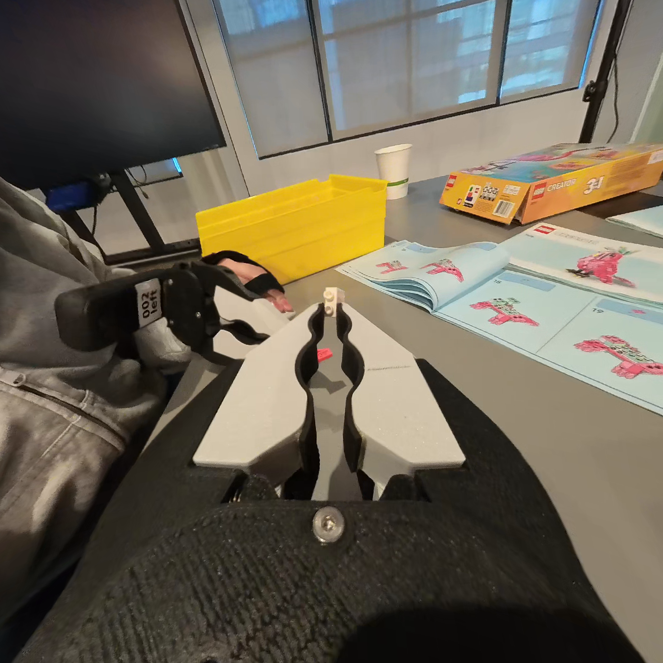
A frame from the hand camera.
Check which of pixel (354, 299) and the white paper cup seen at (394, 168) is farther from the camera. The white paper cup seen at (394, 168)
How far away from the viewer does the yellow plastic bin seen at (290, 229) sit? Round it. 15 inches
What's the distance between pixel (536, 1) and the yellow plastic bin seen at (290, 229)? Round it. 138 inches
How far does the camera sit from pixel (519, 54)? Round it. 93 inches
